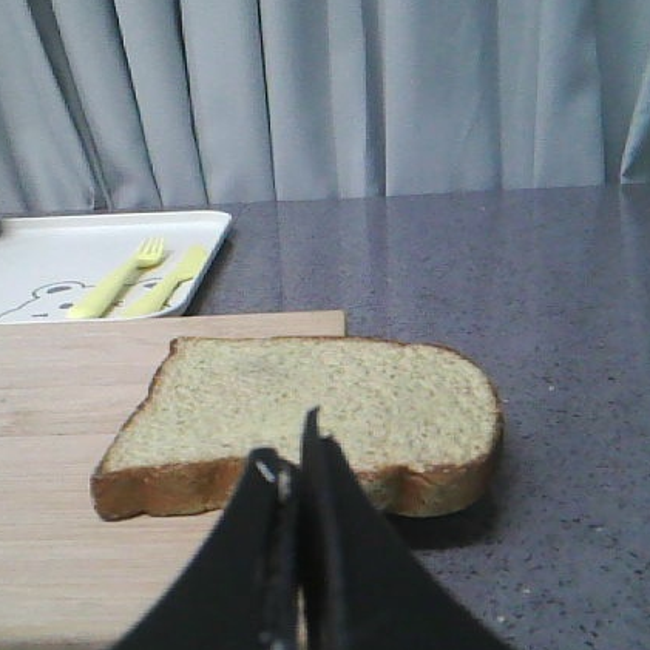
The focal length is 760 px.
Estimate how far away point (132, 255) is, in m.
0.589
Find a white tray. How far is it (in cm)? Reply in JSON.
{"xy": [31, 266], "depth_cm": 60.7}
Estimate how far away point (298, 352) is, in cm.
34.1
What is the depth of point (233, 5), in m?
0.714
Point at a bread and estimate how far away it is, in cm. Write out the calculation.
Location: (413, 416)
Endpoints: (121, 429), (501, 424)
Size in the image = √((501 − 121)² + (429 − 424)²) = 380 px
Actual size ≈ 14.1 cm
Distance = focal length × actual size / size in the image = 760 × 14.1 / 380 = 28.2 cm
